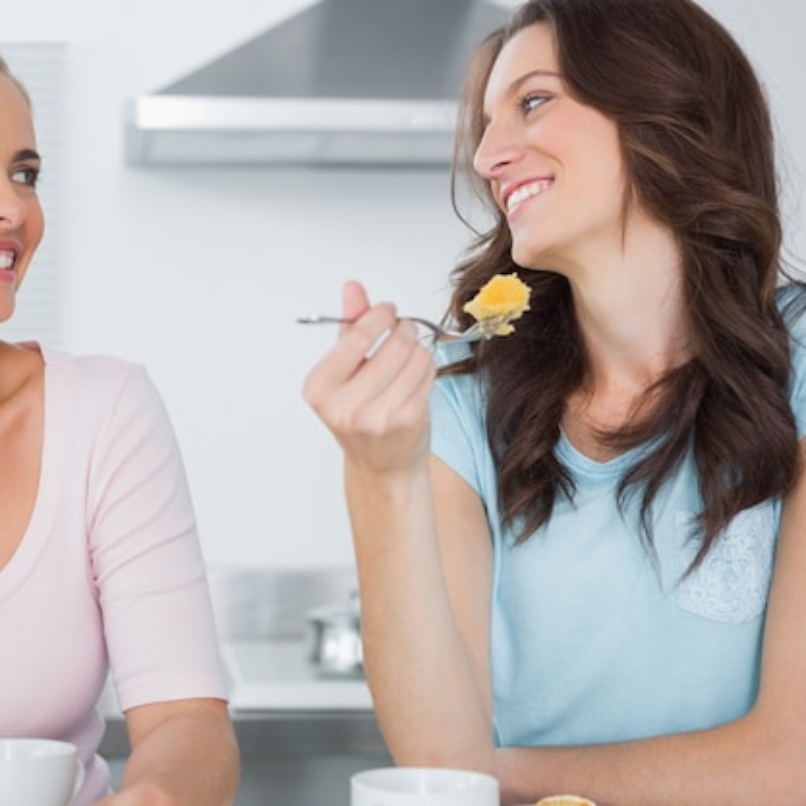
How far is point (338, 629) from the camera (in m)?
3.24
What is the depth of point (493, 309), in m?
1.50
